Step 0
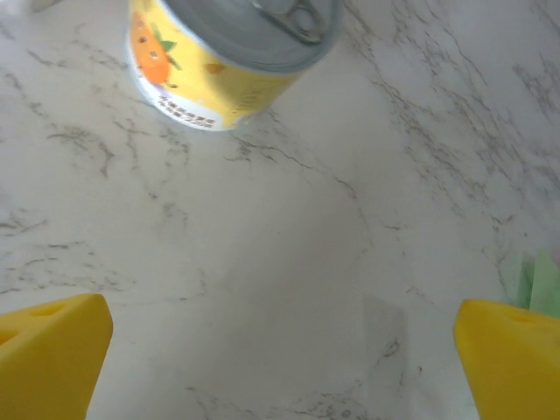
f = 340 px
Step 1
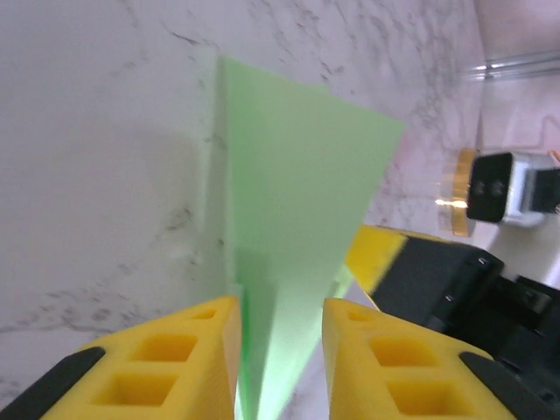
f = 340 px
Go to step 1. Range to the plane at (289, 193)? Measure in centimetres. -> 15.0
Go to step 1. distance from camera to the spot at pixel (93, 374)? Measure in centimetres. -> 5.6
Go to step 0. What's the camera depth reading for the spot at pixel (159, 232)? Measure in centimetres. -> 14.9
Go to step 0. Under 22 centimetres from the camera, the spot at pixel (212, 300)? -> Yes.
